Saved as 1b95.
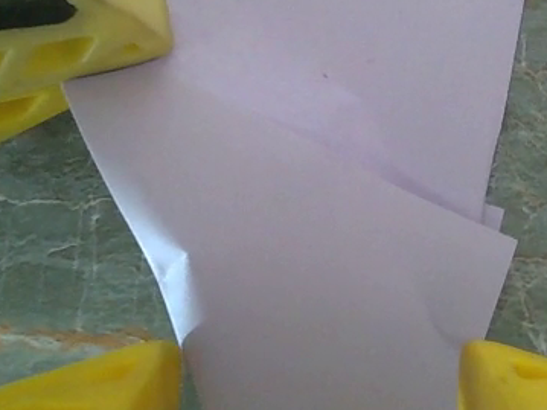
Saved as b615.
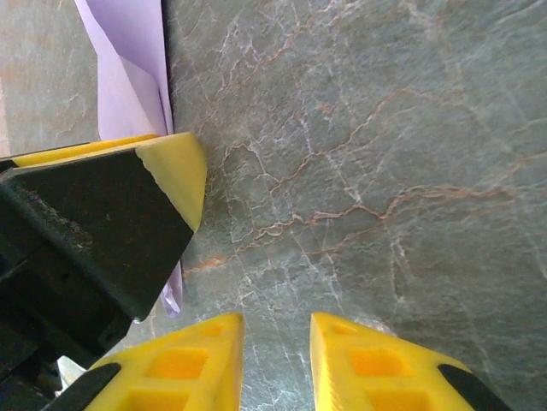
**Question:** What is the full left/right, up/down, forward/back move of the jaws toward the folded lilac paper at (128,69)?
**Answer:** Left: 3.0 inches / up: 2.3 inches / forward: 4.4 inches.

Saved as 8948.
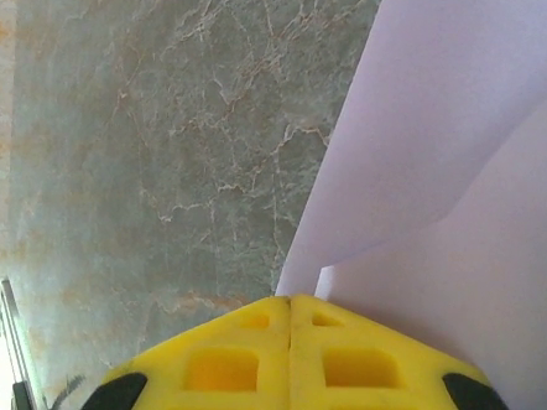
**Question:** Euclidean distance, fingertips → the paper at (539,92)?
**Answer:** 2.4 inches.

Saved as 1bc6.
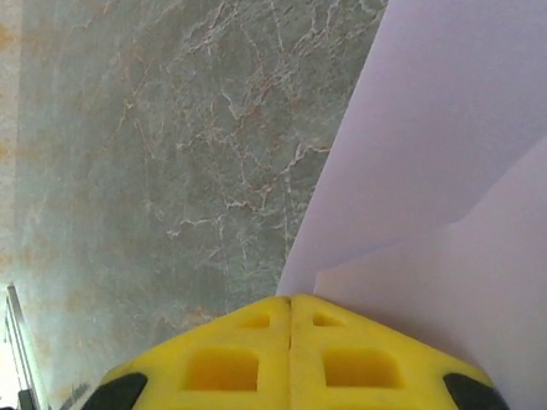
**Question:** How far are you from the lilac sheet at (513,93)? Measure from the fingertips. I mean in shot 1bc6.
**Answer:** 2.3 inches.

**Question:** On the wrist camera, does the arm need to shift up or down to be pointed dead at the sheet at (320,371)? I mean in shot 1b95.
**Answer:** Down.

